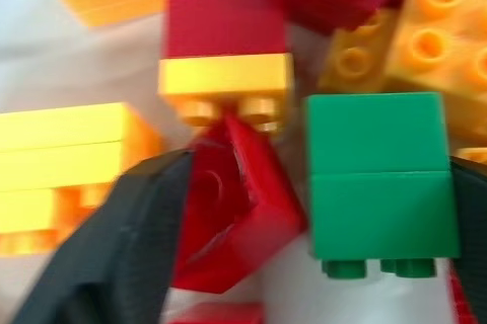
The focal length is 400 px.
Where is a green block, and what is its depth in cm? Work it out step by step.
Location: (360, 134)
Edge pixels: (307, 135), (444, 131)
Apparent size = sqrt((444 - 307)^2 + (135 - 131)^2) = 137 px
Physical size: about 3.1 cm
Depth = focal length * physical size / apparent size = 400 * 3.1 / 137 = 9.1 cm
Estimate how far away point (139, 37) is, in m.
0.138
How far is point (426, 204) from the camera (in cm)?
8.8
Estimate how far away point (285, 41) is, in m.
0.105
